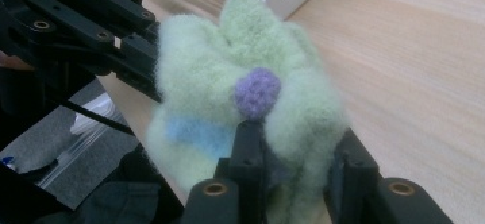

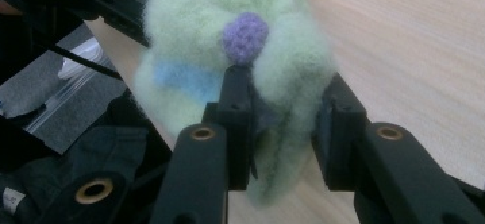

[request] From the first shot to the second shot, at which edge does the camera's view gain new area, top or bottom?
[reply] bottom
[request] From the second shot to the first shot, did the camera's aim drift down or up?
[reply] up
